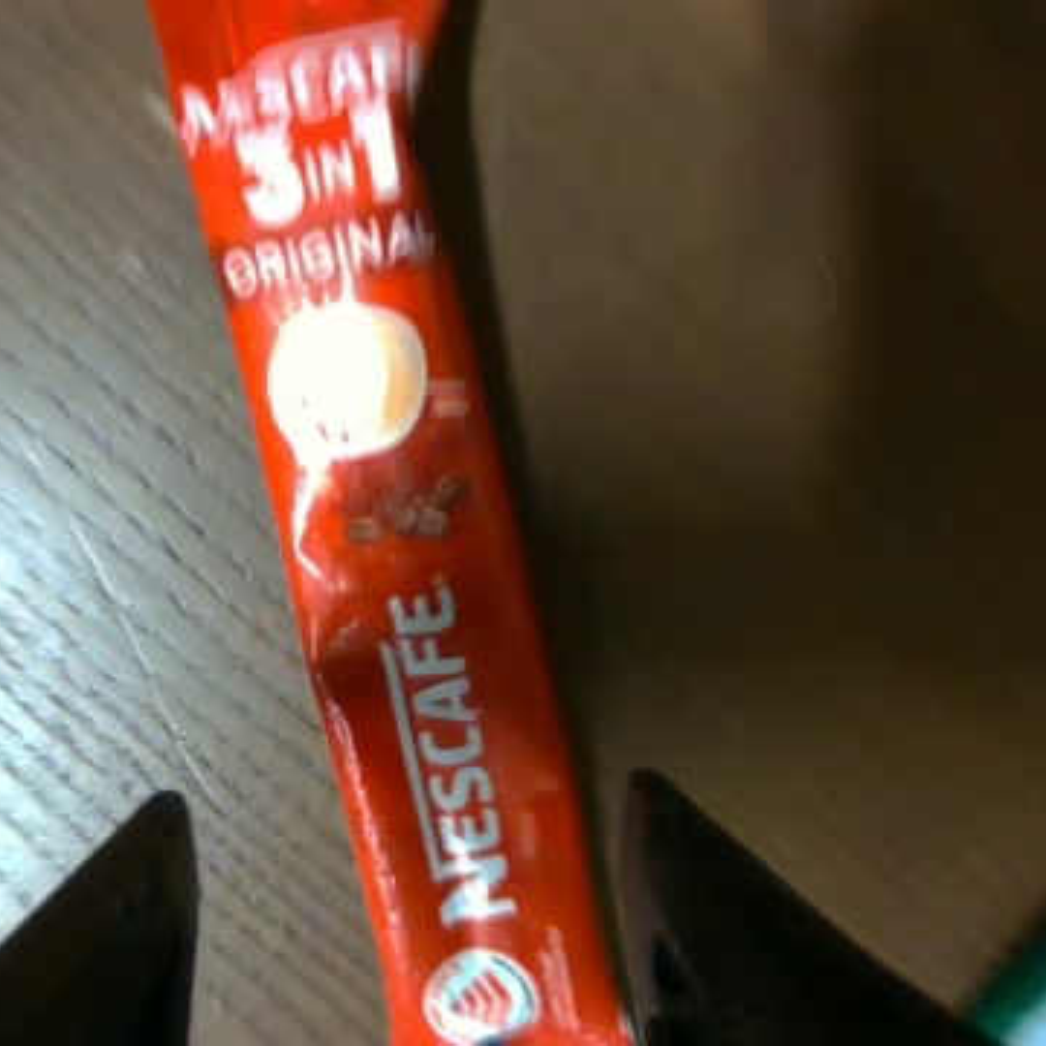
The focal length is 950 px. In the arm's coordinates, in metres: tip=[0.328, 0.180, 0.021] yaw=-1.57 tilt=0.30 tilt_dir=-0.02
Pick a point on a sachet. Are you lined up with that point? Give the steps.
Sachet: at (382, 582)
Going straight down, the gripper lands at: (384, 814)
Offset right in the image ≈ 0.000 m
Offset up in the image ≈ 0.027 m
Image right, in the arm's axes = (cos(yaw), sin(yaw)) = (cos(-1.57), sin(-1.57)) = (0.001, -1.000)
Image up, in the arm's axes = (-sin(yaw), cos(yaw)) = (1.000, 0.001)
Move = offset right × image right + offset up × image up = 0.000 × (0.001, -1.000) + 0.027 × (1.000, 0.001) = (0.027, 0.000) m
Goal = tip + move = (0.328, 0.180) + (0.027, 0.000) = (0.355, 0.180) m
Distance to move = √(0.027² + 0.000²) = 0.027 m
Lined up (within 0.02 m)? 0.027 ≥ 0.02, so no
